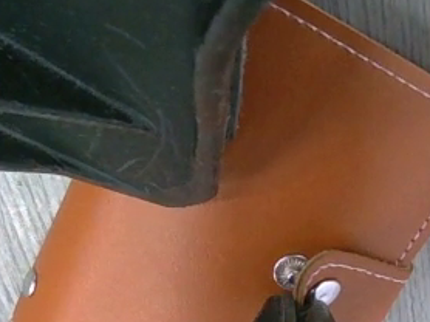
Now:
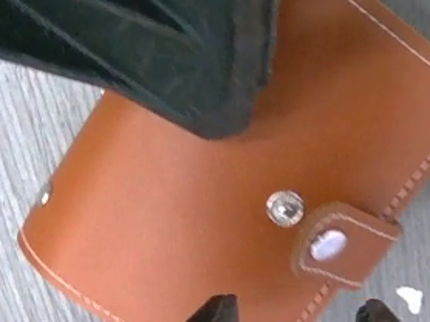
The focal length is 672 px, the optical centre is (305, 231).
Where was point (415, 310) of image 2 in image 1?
out of view
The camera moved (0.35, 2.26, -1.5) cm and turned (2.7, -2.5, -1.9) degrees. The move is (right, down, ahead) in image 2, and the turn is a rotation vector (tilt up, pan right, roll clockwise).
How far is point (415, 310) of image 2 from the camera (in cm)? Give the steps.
In image 1: out of view, so can't triangulate
Estimated depth ≈ 21.1 cm
